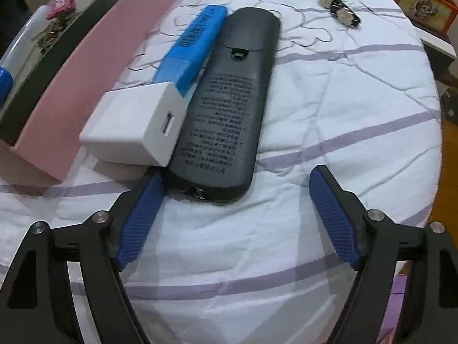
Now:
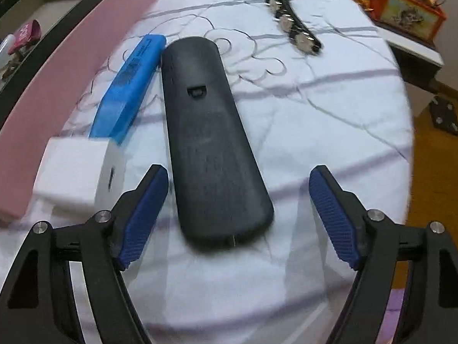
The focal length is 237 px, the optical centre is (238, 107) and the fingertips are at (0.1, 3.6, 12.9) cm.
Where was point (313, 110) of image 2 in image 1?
[360, 73]
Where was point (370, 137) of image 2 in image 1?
[408, 99]
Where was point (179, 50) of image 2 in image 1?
[242, 17]
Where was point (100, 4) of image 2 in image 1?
out of view
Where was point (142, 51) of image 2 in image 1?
[205, 18]
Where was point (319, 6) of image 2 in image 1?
out of view
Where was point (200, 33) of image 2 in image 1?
[250, 4]
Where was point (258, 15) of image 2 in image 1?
out of view
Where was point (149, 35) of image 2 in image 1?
[206, 5]
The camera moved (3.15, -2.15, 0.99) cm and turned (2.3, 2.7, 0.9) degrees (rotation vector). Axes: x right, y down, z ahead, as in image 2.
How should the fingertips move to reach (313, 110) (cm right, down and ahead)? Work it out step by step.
Match in image 1: (360, 73)
Lens distortion: too large to triangulate
Depth by eye: about 14.8 cm
Right of the camera: about 4.9 cm
Down from the camera: about 0.2 cm
From the fingertips = (right, down, depth) - fingertips = (4.9, 0.2, 14.8) - (0.1, 3.6, 12.9) = (4.8, -3.4, 1.9) cm
Between the fingers? no
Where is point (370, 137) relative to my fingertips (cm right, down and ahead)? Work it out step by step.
Match in image 1: (408, 99)
Lens distortion: too large to triangulate
Depth by eye: about 13.5 cm
Right of the camera: about 8.5 cm
Down from the camera: about 2.0 cm
From the fingertips = (right, down, depth) - fingertips = (8.5, 2.0, 13.5) - (0.1, 3.6, 12.9) = (8.4, -1.6, 0.6) cm
Between the fingers? no
